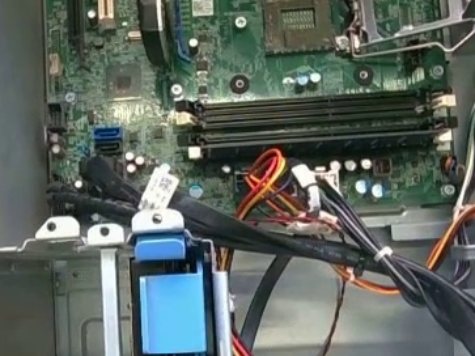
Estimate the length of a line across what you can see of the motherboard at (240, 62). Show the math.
Real span: about 24.1 cm
Edge pixels: (47, 62), (445, 62)
Span in the image = 445 - 47 = 398 px
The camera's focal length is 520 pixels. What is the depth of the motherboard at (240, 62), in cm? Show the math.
Distance from the camera = focal length * real span / span in the image = 520 * 24.1 / 398 = 31.5 cm
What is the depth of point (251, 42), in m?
0.320
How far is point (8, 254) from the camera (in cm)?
18.6
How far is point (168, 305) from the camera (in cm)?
17.4
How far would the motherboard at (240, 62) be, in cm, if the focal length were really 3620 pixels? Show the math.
Distance from the camera = focal length * real span / span in the image = 3620 * 24.1 / 398 = 219.2 cm
